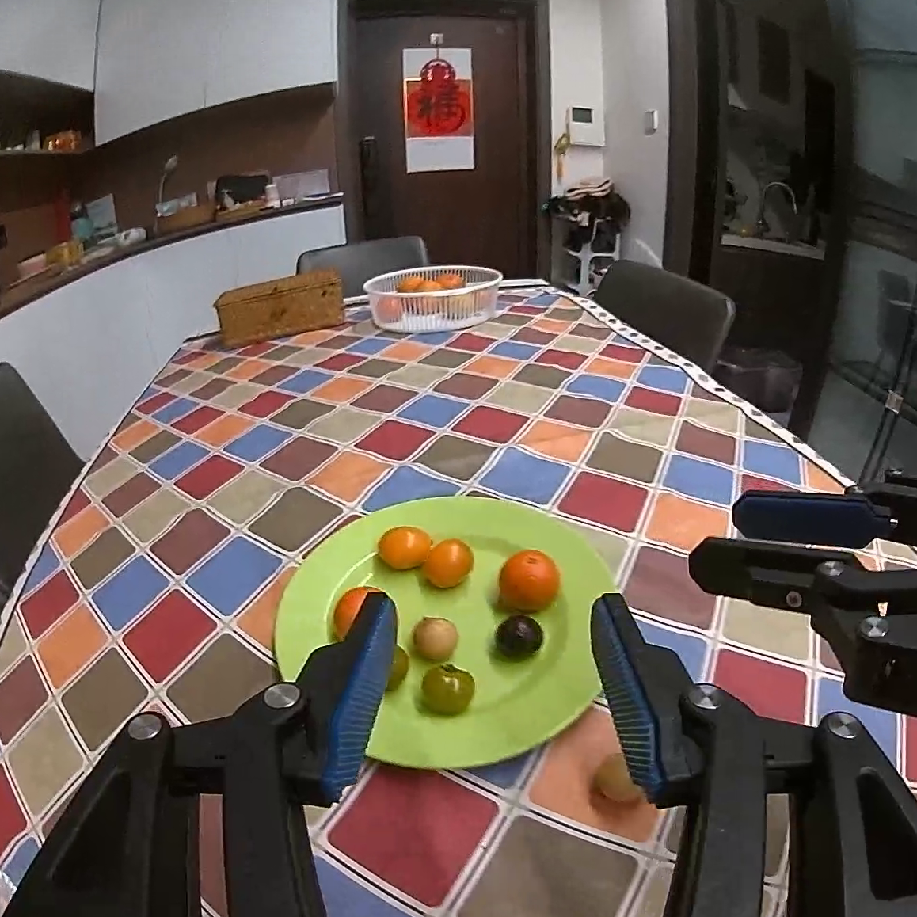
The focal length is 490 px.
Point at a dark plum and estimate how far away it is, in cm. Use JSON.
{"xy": [519, 636], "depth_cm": 27.1}
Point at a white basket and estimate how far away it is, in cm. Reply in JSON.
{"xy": [434, 298], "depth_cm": 78.6}
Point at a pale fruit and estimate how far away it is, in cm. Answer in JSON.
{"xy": [436, 637], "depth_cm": 26.8}
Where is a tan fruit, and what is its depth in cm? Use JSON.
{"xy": [614, 780], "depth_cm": 19.7}
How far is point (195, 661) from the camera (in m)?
0.271
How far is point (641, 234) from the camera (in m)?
1.876
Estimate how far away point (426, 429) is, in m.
0.519
